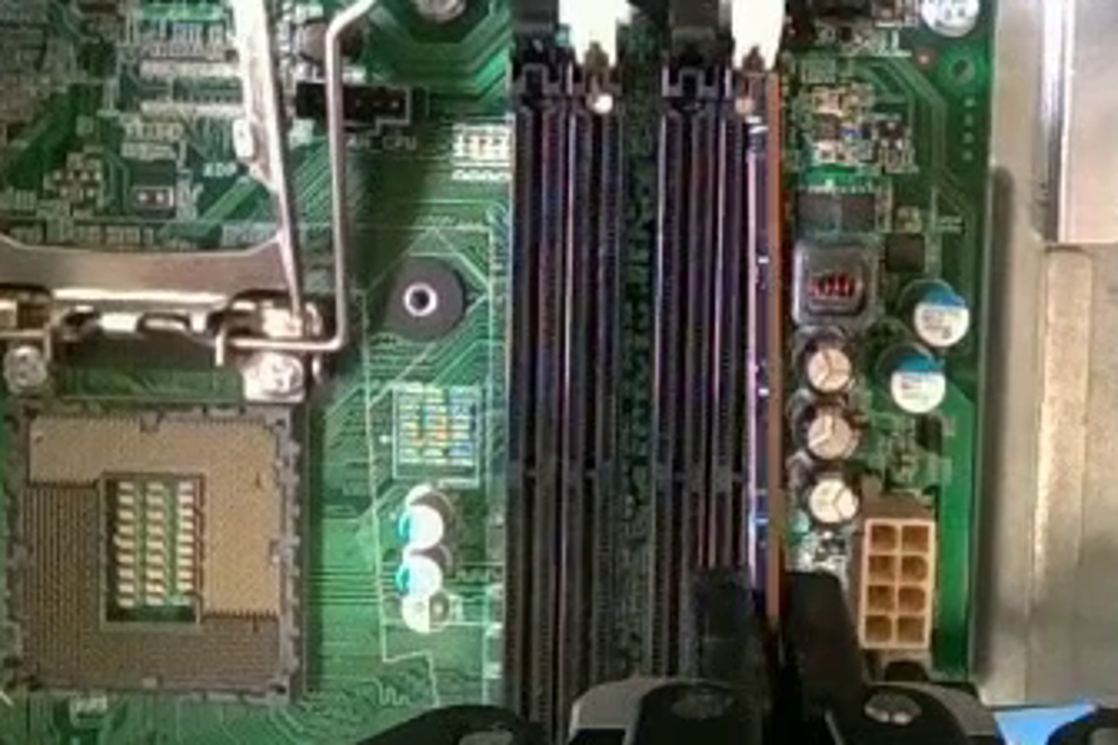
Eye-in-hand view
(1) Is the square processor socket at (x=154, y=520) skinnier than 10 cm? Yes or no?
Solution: yes
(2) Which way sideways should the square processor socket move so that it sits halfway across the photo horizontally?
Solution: right
